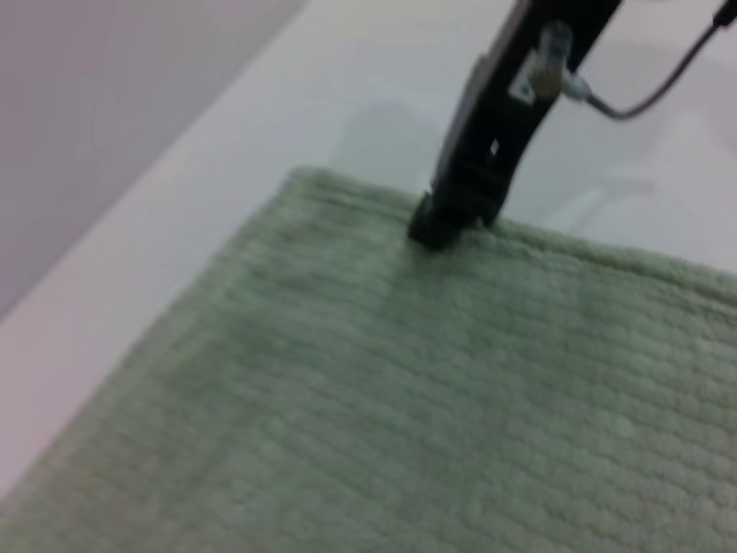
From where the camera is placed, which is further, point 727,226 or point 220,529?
point 727,226

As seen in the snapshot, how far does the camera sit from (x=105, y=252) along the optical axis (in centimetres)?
39.7

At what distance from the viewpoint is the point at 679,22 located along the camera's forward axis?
1.326 feet

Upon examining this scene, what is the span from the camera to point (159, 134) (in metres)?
0.437

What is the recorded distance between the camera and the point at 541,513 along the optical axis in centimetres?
24.6

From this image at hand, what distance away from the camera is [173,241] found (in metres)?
0.389

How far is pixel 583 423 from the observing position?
0.263 m

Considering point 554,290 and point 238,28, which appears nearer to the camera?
point 554,290

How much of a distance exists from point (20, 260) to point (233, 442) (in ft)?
0.582

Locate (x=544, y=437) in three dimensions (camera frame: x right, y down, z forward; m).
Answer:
(0.068, 0.059, 0.263)

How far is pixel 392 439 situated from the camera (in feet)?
0.910

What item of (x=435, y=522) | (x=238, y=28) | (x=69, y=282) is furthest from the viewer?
(x=238, y=28)

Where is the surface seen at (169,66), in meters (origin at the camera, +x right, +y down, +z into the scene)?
(-0.116, -0.129, 0.428)

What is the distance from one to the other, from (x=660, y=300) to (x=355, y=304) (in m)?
0.129

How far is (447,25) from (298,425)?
0.294 meters

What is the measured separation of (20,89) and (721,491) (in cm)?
35.4

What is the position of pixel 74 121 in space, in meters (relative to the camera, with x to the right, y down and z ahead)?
(-0.155, -0.086, 0.385)

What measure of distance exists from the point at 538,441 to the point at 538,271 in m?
0.081

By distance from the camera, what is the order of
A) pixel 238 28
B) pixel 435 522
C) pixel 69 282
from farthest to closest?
pixel 238 28, pixel 69 282, pixel 435 522

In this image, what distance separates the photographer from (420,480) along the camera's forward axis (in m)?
0.264

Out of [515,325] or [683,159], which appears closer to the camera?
[515,325]

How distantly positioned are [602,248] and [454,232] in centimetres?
6.5

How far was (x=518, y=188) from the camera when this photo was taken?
353mm
